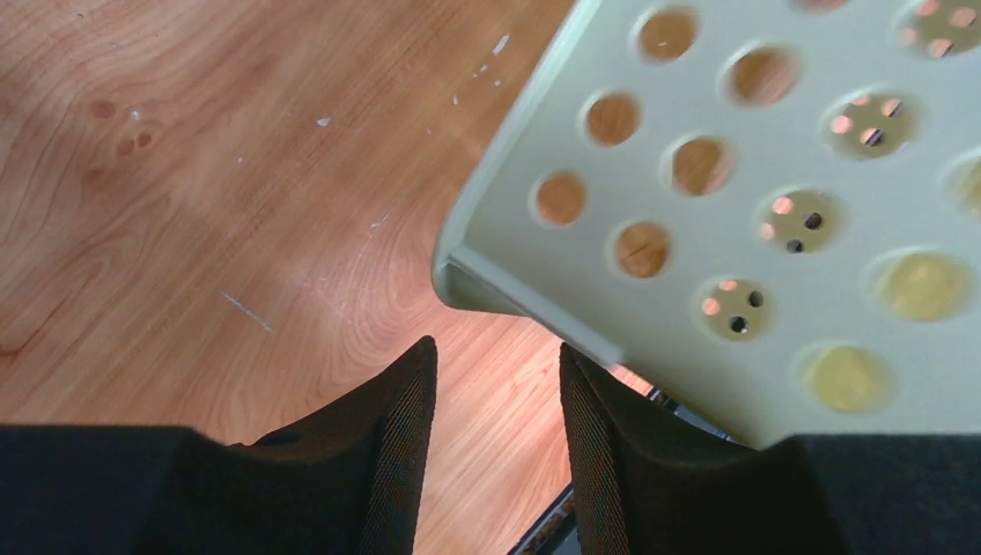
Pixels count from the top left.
From the wrist camera view, how far is the white basket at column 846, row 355 from the fingertips?
A: 0.172 m
B: 0.086 m
C: 0.122 m
Answer:
B
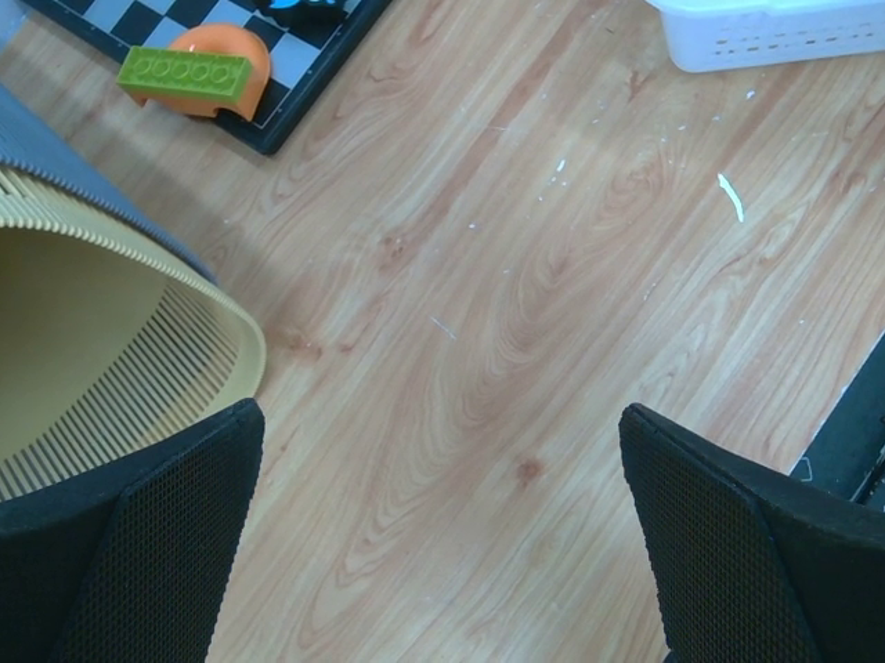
From the wrist camera view, how far is the green block from the fingertips?
A: 0.106 m
B: 0.394 m
C: 0.205 m
Answer:
B
